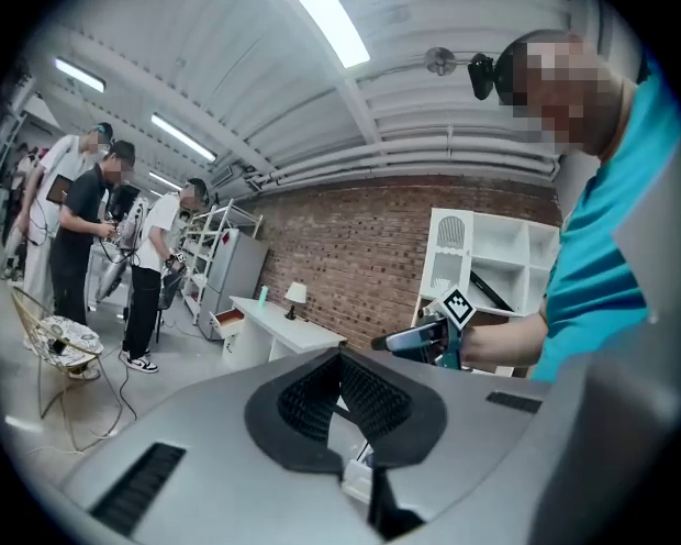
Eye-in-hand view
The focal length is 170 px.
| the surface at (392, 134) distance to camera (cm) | 148 |
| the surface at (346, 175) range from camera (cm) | 187 |
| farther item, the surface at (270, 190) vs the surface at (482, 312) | surface at (270, 190) |
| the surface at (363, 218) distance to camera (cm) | 176 |
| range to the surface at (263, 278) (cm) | 230 |
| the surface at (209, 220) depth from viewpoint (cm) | 256 |
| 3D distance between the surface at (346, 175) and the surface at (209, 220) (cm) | 265 |
